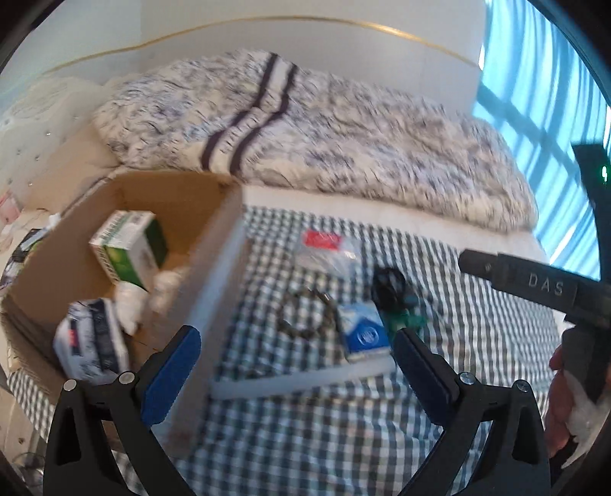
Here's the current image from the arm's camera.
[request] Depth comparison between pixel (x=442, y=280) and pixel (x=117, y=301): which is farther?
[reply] pixel (x=442, y=280)
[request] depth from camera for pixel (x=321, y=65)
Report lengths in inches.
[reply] 33.4 inches
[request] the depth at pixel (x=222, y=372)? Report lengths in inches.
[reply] 9.4 inches
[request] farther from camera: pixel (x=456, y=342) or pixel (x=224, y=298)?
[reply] pixel (x=456, y=342)
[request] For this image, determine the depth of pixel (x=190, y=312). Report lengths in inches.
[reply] 6.0 inches
